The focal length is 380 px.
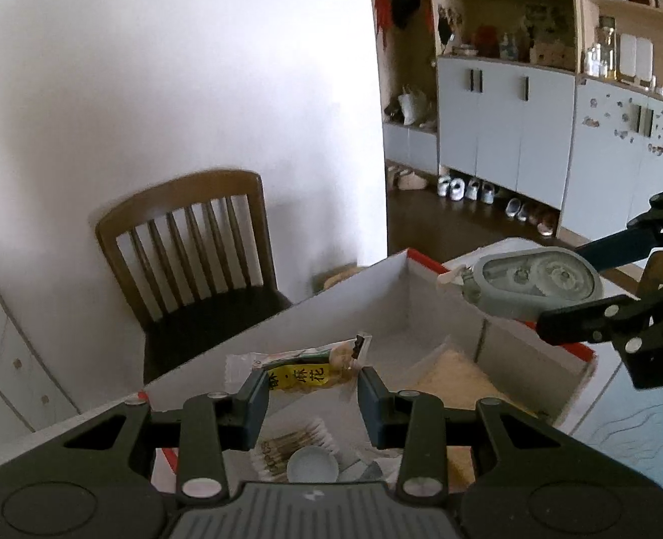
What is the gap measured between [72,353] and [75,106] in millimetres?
690

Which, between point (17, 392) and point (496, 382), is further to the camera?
point (17, 392)

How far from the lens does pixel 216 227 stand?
986 millimetres

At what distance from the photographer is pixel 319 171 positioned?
3.740 ft

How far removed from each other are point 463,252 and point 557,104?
980 mm

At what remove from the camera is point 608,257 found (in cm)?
18.1

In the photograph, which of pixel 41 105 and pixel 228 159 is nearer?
pixel 41 105

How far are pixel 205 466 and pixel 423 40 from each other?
9.520 feet

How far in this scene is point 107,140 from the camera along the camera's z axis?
2.458 feet

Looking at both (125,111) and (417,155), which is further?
(417,155)

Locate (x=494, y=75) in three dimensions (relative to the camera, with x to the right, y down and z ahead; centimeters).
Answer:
(94.5, -112.6, 183.1)

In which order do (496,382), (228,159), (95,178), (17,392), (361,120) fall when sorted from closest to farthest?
(496,382), (17,392), (95,178), (228,159), (361,120)

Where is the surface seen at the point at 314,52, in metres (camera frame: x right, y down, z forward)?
(-0.040, -0.616, 0.946)

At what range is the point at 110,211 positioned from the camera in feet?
2.657

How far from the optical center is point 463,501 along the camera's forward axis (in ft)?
0.174

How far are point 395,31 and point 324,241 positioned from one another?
7.044ft

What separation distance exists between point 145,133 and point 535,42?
2.129m

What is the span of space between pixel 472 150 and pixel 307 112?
5.161ft

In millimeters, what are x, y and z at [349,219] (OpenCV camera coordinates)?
(61, -171, 1292)

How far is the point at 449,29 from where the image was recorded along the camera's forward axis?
2.032 meters

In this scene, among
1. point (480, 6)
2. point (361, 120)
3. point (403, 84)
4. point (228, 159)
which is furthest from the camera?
point (403, 84)

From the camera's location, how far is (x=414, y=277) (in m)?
0.376

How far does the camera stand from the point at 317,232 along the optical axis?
1.240 meters
